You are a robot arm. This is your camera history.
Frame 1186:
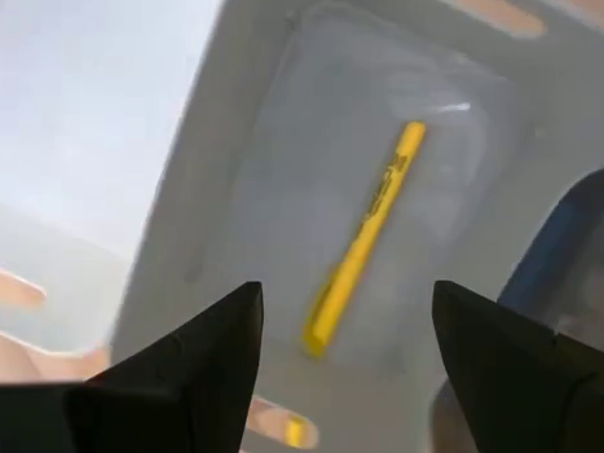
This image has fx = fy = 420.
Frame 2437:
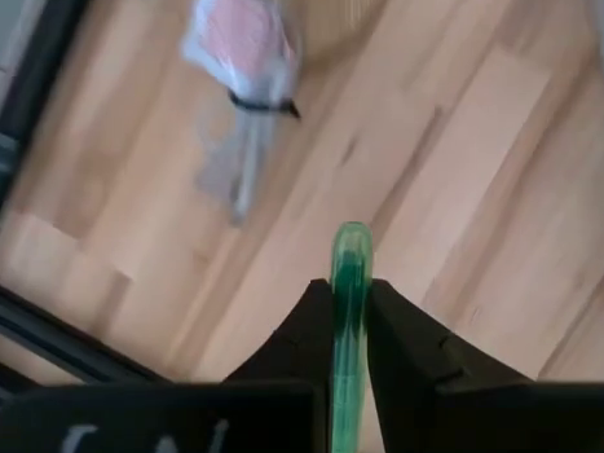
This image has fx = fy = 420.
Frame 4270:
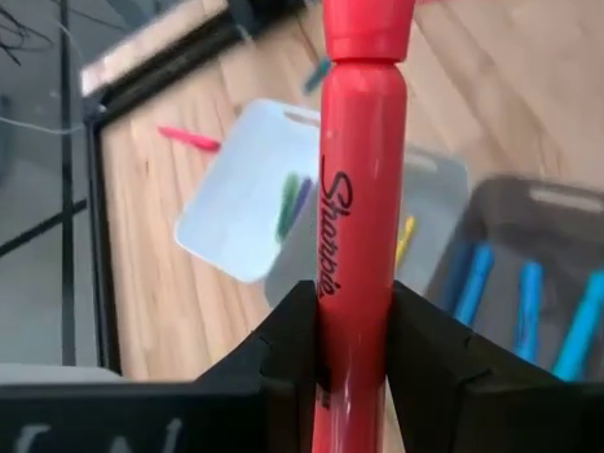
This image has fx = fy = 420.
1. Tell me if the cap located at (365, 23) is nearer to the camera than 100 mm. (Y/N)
Y.
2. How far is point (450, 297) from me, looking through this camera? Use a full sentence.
The depth at point (450, 297) is 392 mm.
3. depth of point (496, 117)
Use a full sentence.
Looking through the camera, point (496, 117) is about 462 mm away.
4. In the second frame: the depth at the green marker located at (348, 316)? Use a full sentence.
Looking through the camera, the green marker located at (348, 316) is about 99 mm away.
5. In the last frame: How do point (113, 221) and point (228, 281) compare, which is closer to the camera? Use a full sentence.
Of point (113, 221) and point (228, 281), the one in front from the camera's view is point (228, 281).
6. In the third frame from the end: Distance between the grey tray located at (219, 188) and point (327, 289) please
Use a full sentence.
The real-world distance between the grey tray located at (219, 188) and point (327, 289) is approximately 80 mm.
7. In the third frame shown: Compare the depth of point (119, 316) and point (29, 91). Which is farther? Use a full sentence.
Comparing point (119, 316) with point (29, 91), the object at greater depth is point (29, 91).
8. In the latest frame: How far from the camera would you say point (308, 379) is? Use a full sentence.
The camera's distance to point (308, 379) comes out to 70 mm.
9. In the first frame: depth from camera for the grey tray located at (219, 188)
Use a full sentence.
Relative to the camera, the grey tray located at (219, 188) sits at a depth of 208 mm.
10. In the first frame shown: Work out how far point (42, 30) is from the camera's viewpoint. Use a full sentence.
The depth at point (42, 30) is 213 mm.
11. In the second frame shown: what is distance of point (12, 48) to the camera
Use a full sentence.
Point (12, 48) has a depth from the camera of 287 mm.
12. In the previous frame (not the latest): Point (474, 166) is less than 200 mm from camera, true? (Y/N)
N.
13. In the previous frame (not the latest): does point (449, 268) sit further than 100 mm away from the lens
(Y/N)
Y.
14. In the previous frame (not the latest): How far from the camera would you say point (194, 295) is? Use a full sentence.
Along the camera's viewing axis, point (194, 295) is 301 mm out.
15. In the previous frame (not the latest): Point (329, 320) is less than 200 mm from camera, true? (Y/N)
Y.
